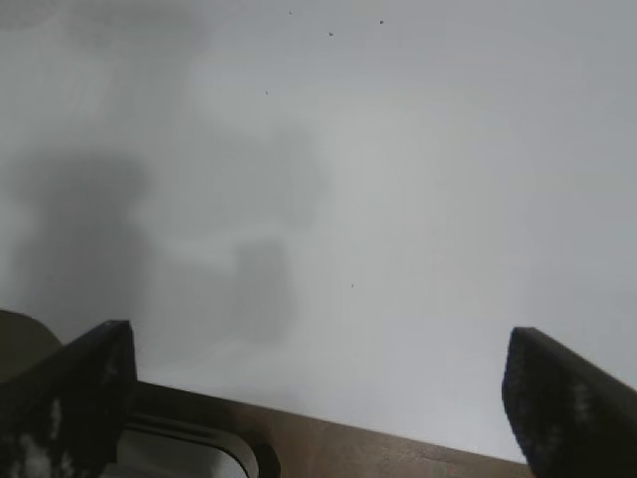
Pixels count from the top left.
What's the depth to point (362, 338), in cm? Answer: Approx. 30.4cm
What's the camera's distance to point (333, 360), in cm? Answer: Approx. 30.0cm
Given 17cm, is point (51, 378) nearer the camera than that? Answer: Yes
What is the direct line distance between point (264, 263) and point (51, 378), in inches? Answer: Approx. 9.0in
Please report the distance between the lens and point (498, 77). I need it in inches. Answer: Approx. 14.0in
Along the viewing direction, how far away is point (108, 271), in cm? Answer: Approx. 31.3cm
